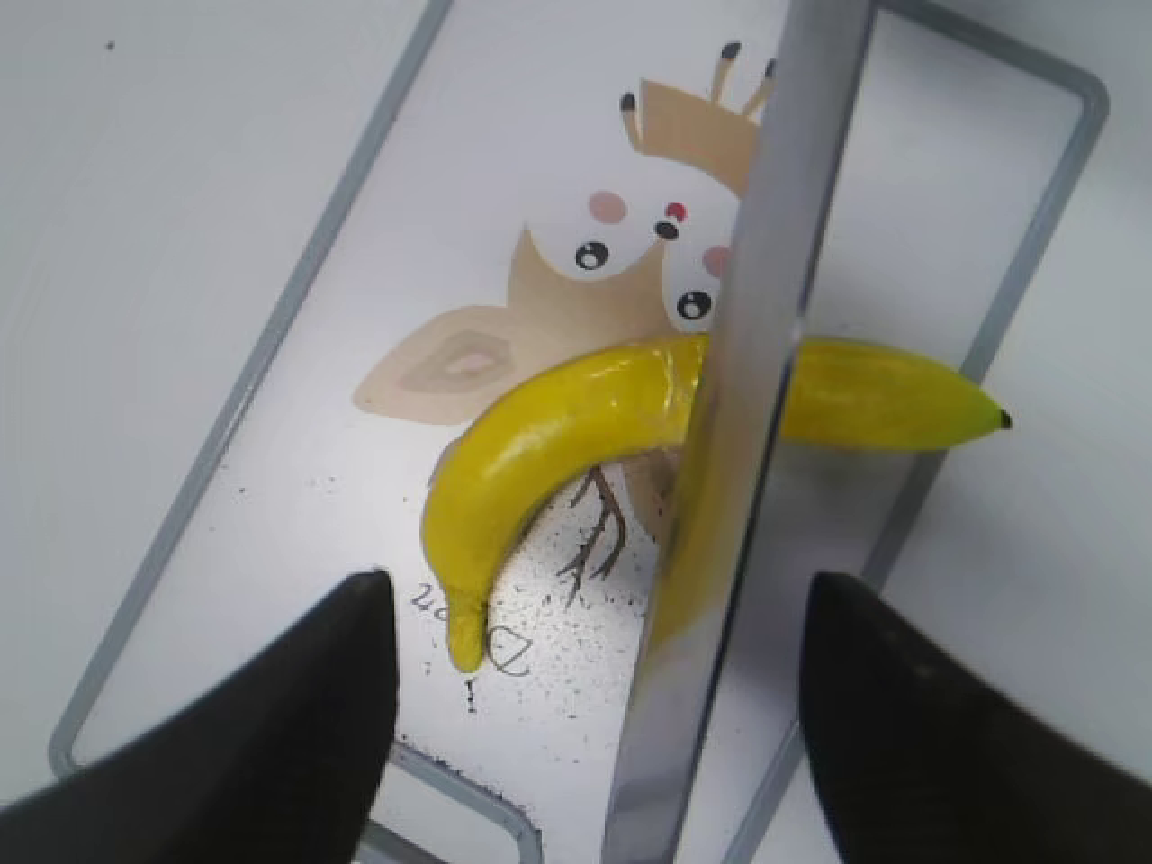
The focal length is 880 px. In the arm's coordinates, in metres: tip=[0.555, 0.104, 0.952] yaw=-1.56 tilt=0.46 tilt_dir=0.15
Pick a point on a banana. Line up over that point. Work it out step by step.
Banana: at (558, 423)
Spot straight below the gripper: (623, 553)
Gap right in the image ≈ -0.020 m
Gap up in the image ≈ 0.040 m
Image right, in the arm's axes = (cos(yaw), sin(yaw)) = (cos(-1.56), sin(-1.56)) = (0.011, -1.000)
Image up, in the arm's axes = (-sin(yaw), cos(yaw)) = (1.000, 0.011)
Move = gap right * image right + gap up * image up = -0.020 * (0.011, -1.000) + 0.040 * (1.000, 0.011) = (0.040, 0.020) m
New position = tip + move = (0.555, 0.104) + (0.040, 0.020) = (0.595, 0.124) m
Distance to move = sqrt(0.040^2 + 0.020^2) = 0.045 m
Lined up already (within 0.02 m)? 0.045 >= 0.02, so no
